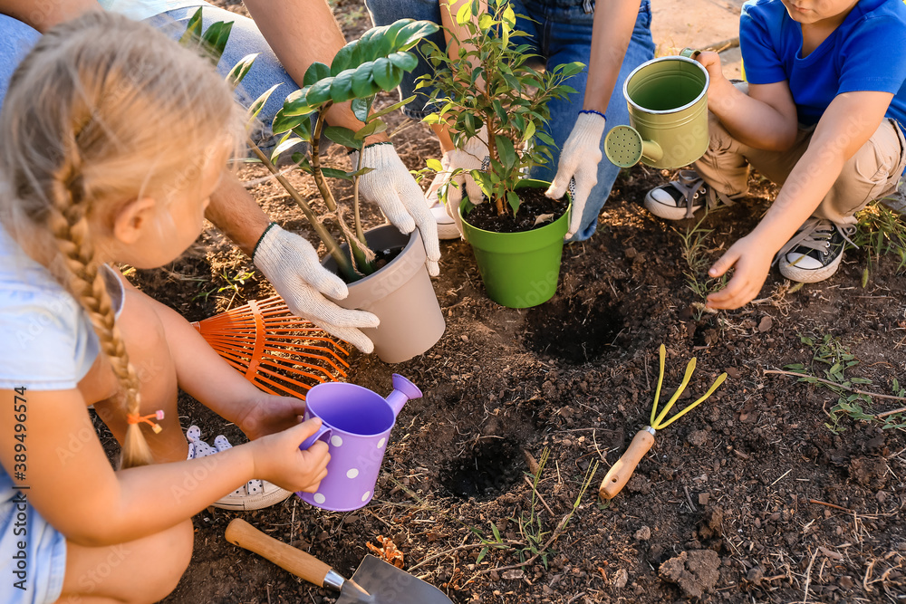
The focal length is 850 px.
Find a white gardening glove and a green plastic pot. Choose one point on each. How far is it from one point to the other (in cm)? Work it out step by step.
White gardening glove: at (399, 196), depth ≈ 103.6 cm
Green plastic pot: at (519, 258), depth ≈ 107.0 cm
Offset across the image ≈ 16.7 cm
Depth offset = 107.0 - 103.6 = 3.4 cm
Total distance = sqrt(offset across the image^2 + depth offset^2) = sqrt(16.7^2 + 3.4^2) = 17.0 cm
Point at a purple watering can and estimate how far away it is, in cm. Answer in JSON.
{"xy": [352, 438], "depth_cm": 78.7}
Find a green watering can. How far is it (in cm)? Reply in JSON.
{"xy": [663, 114], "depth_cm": 94.7}
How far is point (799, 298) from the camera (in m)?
1.097
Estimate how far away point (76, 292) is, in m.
0.703
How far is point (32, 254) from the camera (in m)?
0.703
